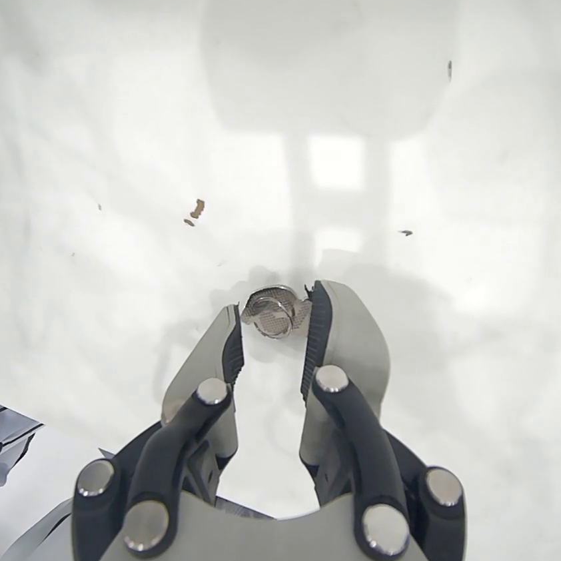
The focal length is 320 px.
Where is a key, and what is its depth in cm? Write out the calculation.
Pixel: (274, 314)
Endpoints: (267, 337), (288, 288)
Size in pixels = √((288 − 267)² + (337 − 288)²) = 53 px
Physical size ≈ 2.2 cm
Distance from the camera = focal length × physical size / size in pixels = 320 × 2.2 / 53 = 13.3 cm
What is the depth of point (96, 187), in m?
0.127
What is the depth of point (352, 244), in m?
0.117
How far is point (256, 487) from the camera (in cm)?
22.2
